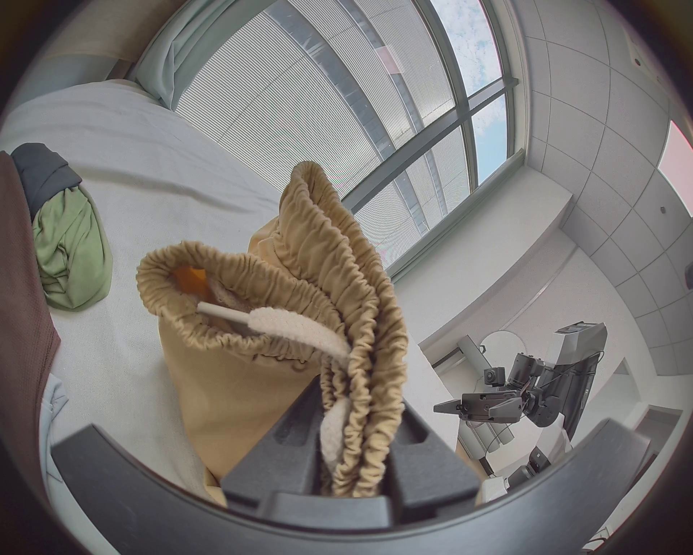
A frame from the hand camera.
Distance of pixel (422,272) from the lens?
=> Roughly 203.2 centimeters from the viewpoint.
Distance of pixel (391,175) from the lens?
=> Roughly 128.6 centimeters from the viewpoint.
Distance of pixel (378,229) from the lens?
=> Roughly 169.7 centimeters from the viewpoint.
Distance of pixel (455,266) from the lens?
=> Roughly 186.7 centimeters from the viewpoint.
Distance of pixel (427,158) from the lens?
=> Roughly 136.8 centimeters from the viewpoint.
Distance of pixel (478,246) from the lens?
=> Roughly 178.3 centimeters from the viewpoint.
